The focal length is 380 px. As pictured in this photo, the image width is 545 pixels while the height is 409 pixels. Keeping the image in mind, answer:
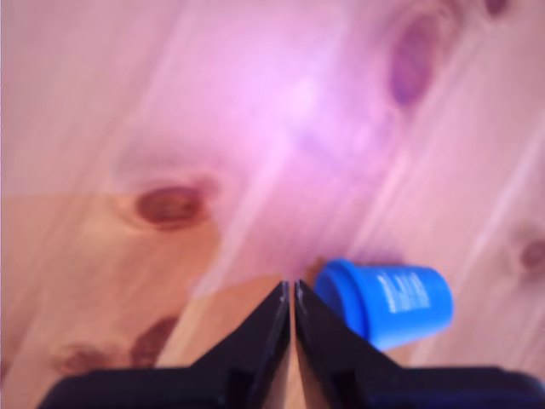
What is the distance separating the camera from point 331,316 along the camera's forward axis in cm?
9.9

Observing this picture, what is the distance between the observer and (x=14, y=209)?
0.136 metres

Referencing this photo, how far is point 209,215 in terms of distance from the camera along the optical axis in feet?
0.475

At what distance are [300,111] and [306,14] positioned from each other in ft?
0.112

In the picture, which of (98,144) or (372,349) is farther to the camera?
(98,144)

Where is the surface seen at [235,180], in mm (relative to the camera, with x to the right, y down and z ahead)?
(-15, -10, 144)

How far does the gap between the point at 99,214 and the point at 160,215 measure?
21 mm

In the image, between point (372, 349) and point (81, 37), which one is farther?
point (81, 37)

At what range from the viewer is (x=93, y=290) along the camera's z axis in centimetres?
14.3

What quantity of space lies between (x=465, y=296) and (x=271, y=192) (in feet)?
0.305

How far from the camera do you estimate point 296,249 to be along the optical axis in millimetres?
151

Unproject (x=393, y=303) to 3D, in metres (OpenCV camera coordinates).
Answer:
(0.040, 0.032, 0.129)

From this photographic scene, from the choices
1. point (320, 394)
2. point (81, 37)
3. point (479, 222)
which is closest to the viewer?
point (320, 394)

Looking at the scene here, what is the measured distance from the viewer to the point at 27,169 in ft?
0.442

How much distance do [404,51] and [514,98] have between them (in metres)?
0.050

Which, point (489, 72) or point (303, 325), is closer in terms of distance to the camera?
point (303, 325)

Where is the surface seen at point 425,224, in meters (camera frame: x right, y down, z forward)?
(0.061, 0.007, 0.156)

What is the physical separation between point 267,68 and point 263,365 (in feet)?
0.342

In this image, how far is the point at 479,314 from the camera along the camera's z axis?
0.537ft

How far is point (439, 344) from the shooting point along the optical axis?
0.163 metres

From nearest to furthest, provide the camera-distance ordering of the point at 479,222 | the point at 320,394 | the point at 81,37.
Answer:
the point at 320,394
the point at 81,37
the point at 479,222

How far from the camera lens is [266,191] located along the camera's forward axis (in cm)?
14.6

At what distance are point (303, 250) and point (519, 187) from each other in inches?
3.68
